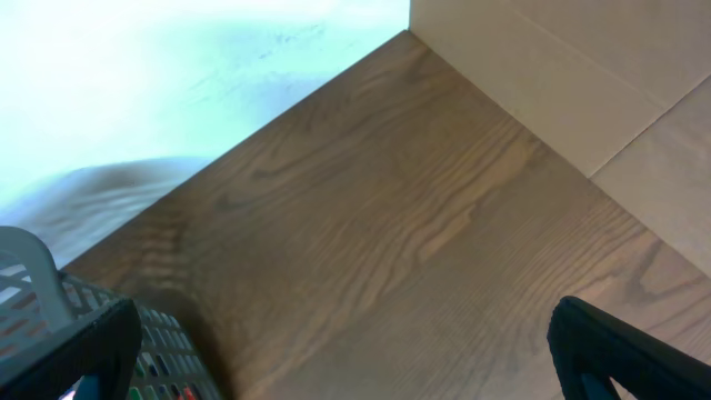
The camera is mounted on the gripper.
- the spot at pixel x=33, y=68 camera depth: 35 centimeters.
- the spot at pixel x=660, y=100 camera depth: 38 centimeters.
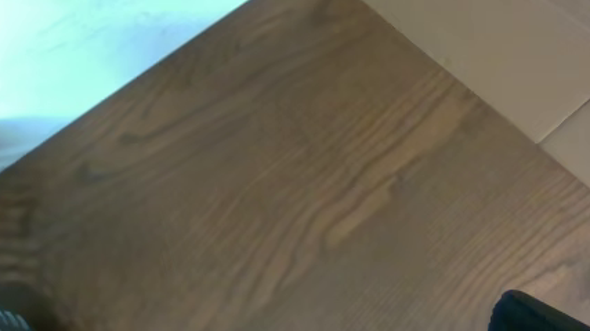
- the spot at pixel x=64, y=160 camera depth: 57 centimeters.
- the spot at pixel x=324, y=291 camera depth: 51 centimeters.
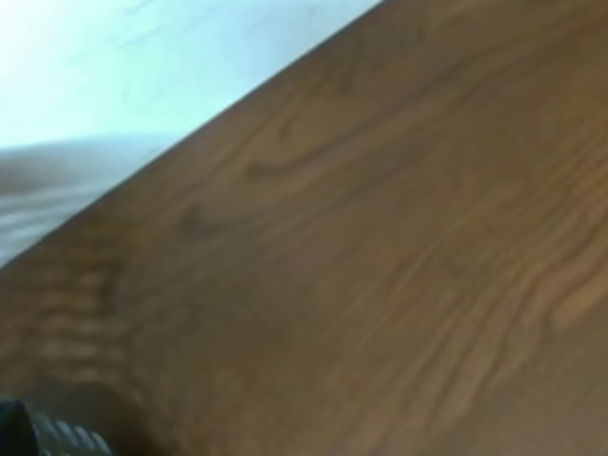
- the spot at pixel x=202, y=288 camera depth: 60 centimeters.
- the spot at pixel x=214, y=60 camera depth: 60 centimeters.
